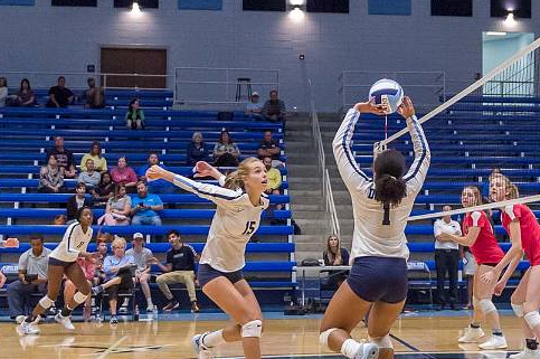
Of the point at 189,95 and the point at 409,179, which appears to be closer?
the point at 409,179

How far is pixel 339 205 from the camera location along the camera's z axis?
17434 millimetres

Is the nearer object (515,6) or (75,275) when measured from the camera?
(75,275)

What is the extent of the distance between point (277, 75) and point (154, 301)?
9438 mm

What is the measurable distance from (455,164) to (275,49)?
10.1 meters

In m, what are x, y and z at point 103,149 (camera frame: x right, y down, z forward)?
(-3.70, -0.67, 18.43)

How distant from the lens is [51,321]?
42.6ft

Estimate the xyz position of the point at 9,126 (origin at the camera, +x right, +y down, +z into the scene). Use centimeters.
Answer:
(-608, -122, 1938)

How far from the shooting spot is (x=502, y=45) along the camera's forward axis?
78.1 feet

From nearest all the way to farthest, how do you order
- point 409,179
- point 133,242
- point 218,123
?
1. point 409,179
2. point 133,242
3. point 218,123

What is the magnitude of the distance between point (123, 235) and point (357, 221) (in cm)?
1022

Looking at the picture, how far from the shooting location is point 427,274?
14.4m

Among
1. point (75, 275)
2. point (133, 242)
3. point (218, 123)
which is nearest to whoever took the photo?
point (75, 275)

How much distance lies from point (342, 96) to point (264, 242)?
7.48 m

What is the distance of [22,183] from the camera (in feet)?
55.2

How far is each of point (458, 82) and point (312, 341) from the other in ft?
46.6

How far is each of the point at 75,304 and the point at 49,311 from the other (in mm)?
1890

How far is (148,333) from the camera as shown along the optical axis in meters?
10.9

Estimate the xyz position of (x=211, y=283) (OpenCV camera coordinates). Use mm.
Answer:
(-434, 778, 6160)

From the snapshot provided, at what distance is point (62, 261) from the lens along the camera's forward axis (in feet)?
37.3

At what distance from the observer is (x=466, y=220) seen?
9095 mm

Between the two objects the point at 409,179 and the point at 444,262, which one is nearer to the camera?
the point at 409,179

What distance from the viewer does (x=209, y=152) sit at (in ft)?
59.2
